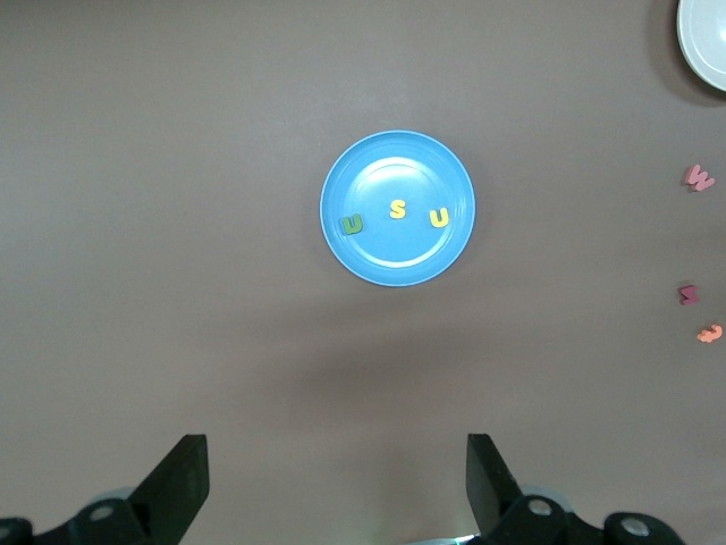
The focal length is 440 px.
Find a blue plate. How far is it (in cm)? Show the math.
Location: (397, 199)
Endpoints: (342, 263), (452, 153)
Apparent size = √((452 − 342)² + (263 − 153)²) = 156 px
True size ≈ 19.8 cm
Depth = focal length × true size / apparent size = 440 × 19.8 / 156 = 55.8 cm
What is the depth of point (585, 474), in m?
0.65
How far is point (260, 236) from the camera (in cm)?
59.1
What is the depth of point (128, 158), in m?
0.57
